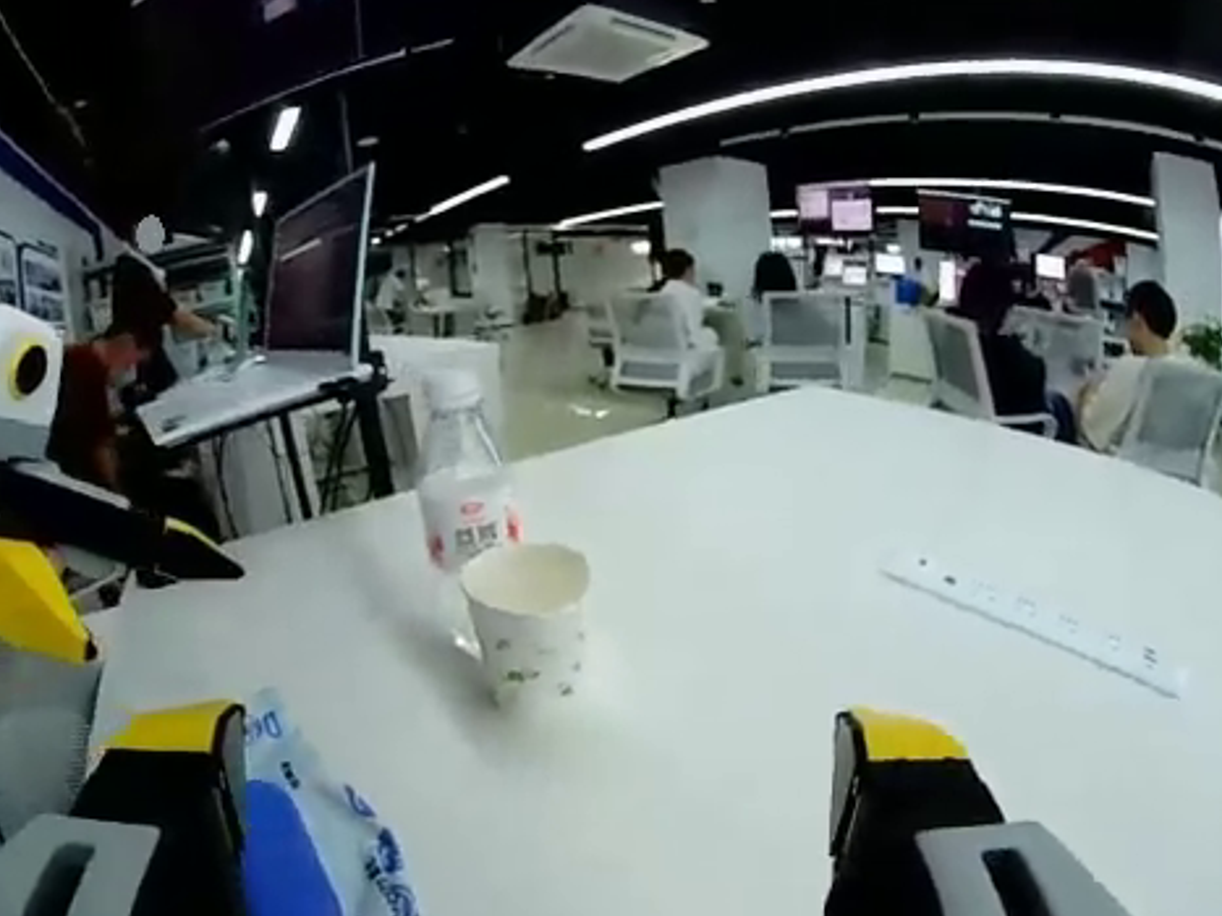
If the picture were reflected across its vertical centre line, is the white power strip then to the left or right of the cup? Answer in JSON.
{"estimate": "left"}
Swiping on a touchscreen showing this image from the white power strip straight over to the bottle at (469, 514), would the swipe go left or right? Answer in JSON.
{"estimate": "left"}
